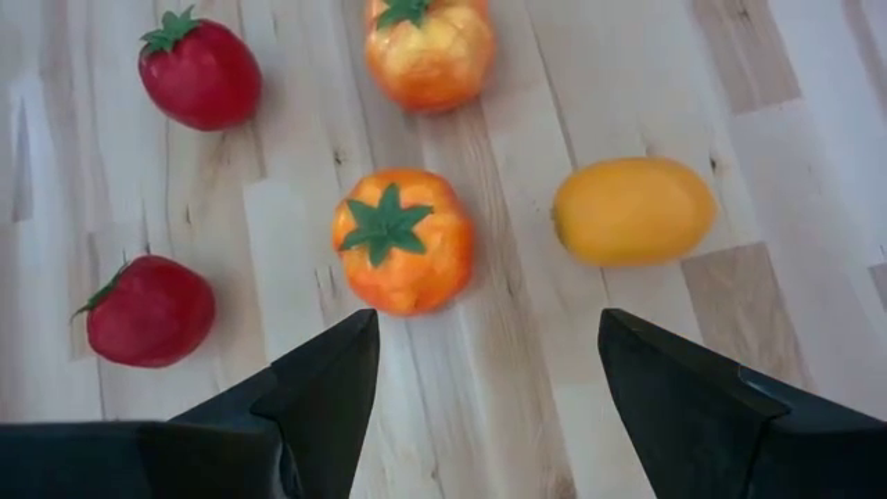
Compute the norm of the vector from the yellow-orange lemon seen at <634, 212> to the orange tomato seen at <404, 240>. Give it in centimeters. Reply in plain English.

That's roughly 11.2 cm.

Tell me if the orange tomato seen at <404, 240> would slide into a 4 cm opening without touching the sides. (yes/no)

No.

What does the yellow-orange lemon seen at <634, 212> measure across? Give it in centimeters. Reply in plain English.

Close to 5.3 cm.

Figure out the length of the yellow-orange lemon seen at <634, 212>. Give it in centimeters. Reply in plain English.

Best guess, 7.8 cm.

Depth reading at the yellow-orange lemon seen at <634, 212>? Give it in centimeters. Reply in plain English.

Its depth is about 21.4 cm.

